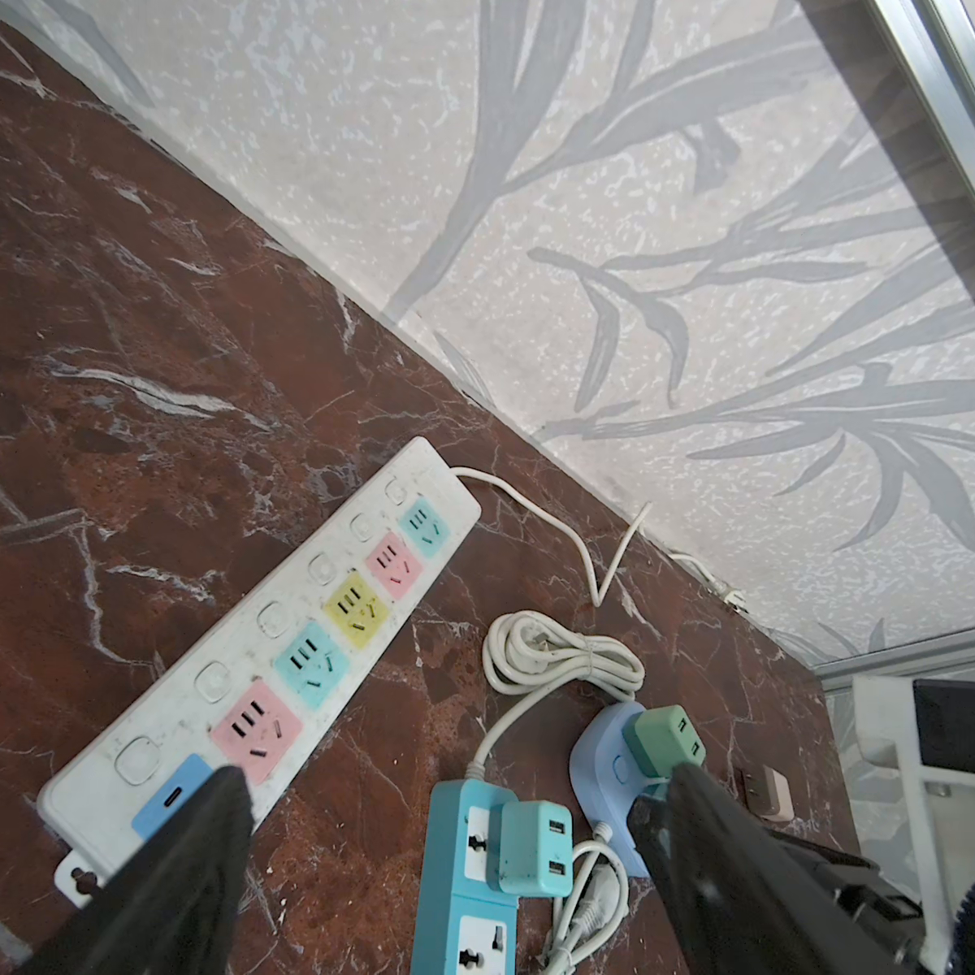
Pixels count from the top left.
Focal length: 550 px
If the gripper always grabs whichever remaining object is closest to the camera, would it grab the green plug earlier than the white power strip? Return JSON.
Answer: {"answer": "no"}
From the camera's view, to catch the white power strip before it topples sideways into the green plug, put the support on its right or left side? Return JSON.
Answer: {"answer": "right"}
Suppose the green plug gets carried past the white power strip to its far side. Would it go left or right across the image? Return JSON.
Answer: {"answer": "left"}
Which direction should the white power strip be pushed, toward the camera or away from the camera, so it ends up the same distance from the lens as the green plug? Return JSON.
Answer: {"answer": "away from the camera"}
